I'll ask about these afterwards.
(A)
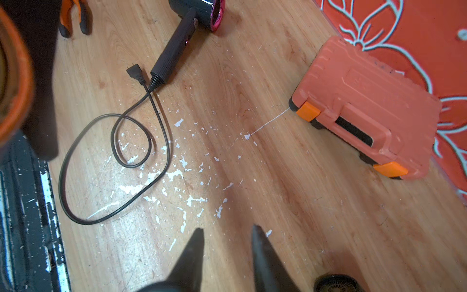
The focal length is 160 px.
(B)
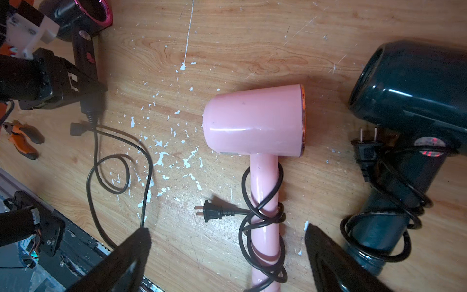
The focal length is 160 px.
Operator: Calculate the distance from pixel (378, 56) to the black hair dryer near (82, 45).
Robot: The black hair dryer near (82, 45) lies at a distance from pixel (378, 56) of about 48.7 cm.
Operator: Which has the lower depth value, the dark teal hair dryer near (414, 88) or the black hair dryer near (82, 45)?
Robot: Between the dark teal hair dryer near (414, 88) and the black hair dryer near (82, 45), the lens is nearest to the dark teal hair dryer.
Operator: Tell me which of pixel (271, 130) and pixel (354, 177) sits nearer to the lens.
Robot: Of pixel (271, 130) and pixel (354, 177), nearest the camera position is pixel (271, 130).
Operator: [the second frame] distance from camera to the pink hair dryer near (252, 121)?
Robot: The camera's distance to the pink hair dryer near (252, 121) comes out to 17.1 cm.
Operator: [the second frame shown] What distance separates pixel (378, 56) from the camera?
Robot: Along the camera's viewing axis, pixel (378, 56) is 16.9 cm out.
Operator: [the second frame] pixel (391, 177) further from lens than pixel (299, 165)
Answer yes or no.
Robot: no
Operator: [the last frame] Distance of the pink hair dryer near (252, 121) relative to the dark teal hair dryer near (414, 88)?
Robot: Measured in 3D, the distance from the dark teal hair dryer near (414, 88) to the pink hair dryer near (252, 121) is 13.6 cm.
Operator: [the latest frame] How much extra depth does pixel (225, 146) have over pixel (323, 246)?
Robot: The distance from the camera to pixel (225, 146) exceeds that to pixel (323, 246) by 11.4 cm.
